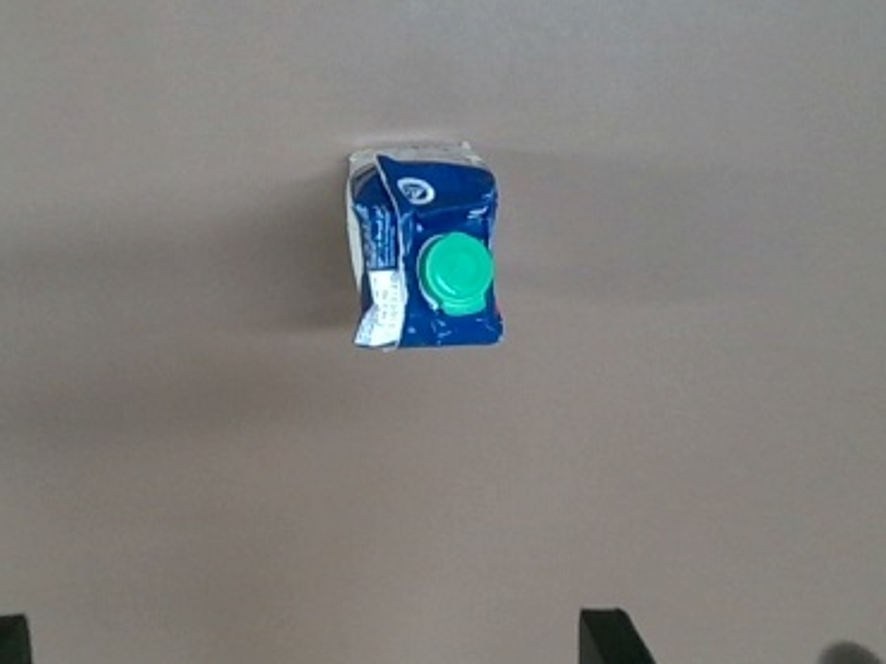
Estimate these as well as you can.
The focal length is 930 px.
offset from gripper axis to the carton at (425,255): Right by 1.5 in / up by 1.8 in.
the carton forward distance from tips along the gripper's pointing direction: 9.6 in.
